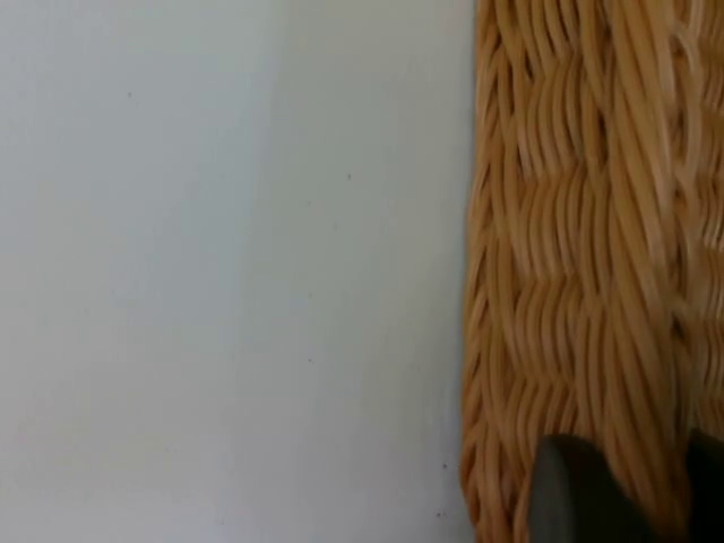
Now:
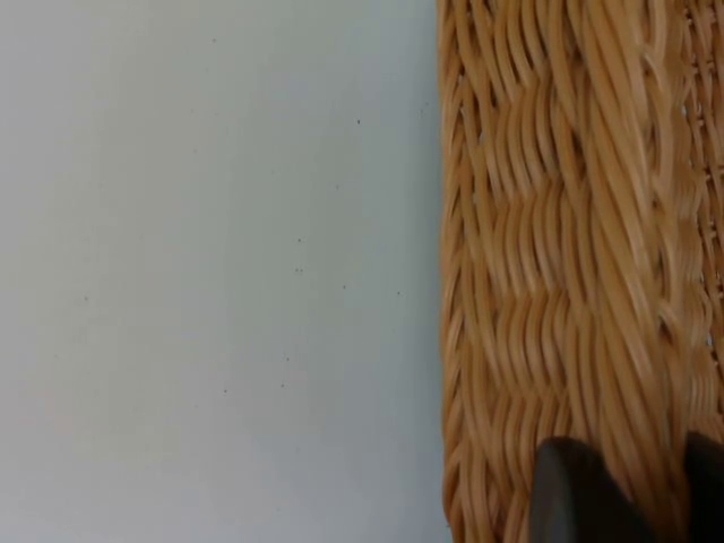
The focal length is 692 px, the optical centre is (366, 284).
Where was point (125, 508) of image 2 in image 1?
out of view
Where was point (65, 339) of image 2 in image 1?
out of view
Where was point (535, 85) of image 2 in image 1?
moved
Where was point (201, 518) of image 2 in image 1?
out of view
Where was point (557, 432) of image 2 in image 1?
moved
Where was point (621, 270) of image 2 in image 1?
moved
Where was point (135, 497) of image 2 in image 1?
out of view
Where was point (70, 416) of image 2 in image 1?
out of view
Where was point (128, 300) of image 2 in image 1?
out of view
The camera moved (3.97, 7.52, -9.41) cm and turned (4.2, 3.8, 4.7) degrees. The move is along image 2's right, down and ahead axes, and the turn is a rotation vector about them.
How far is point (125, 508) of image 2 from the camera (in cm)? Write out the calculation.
In image 1: out of view, so can't triangulate
Depth ~ 20.9 cm
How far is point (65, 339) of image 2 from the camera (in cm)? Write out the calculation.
In image 1: out of view, so can't triangulate
Depth ~ 20.7 cm
